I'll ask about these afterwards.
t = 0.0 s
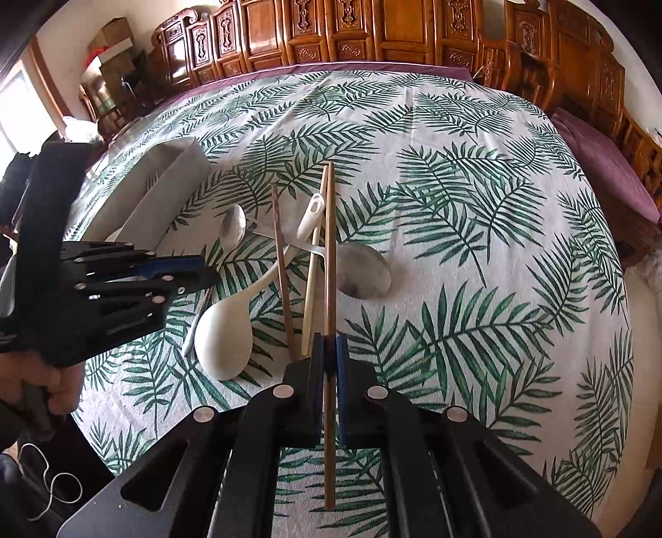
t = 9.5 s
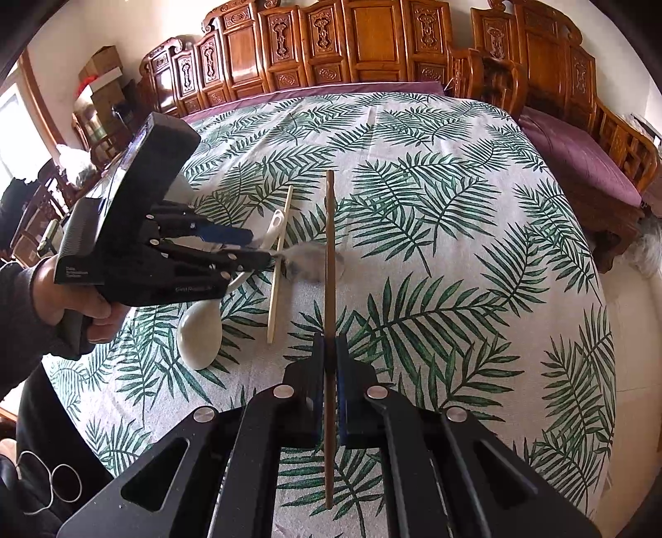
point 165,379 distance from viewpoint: 19 cm
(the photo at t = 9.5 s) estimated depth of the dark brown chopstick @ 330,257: 15 cm
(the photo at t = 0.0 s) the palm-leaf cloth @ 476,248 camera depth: 19 cm
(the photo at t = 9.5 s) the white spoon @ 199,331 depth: 18 cm
